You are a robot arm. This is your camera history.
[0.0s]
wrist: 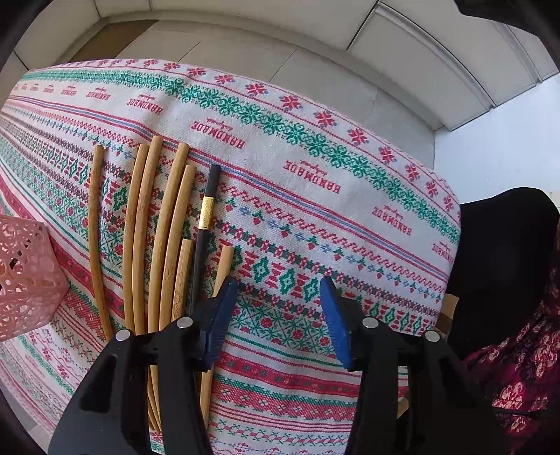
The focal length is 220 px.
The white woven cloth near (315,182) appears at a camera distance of 11 cm.
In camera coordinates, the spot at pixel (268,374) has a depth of 10 cm.
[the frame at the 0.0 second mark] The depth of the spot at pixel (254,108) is 11 cm.
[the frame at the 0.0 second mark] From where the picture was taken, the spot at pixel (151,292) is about 9 cm away.
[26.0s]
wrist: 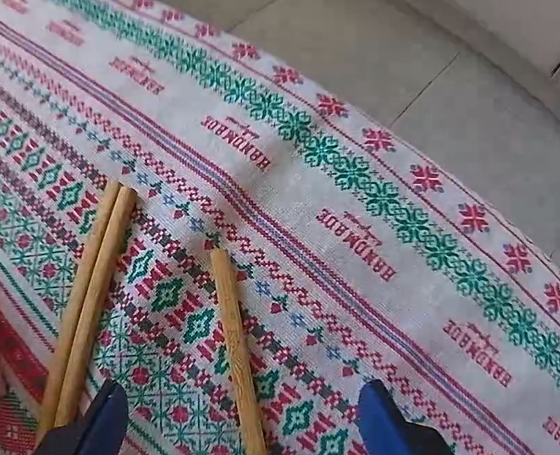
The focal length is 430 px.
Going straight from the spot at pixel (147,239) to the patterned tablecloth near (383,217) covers 10 cm.
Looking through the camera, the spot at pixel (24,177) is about 18 cm away.
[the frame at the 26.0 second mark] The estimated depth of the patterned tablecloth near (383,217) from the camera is 18 cm.
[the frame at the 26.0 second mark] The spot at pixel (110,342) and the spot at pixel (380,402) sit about 11 cm from each other.
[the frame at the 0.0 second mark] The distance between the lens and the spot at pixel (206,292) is 10 cm.
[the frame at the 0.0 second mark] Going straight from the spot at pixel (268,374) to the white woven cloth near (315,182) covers 11 cm.
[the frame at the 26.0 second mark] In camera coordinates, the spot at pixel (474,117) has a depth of 60 cm.
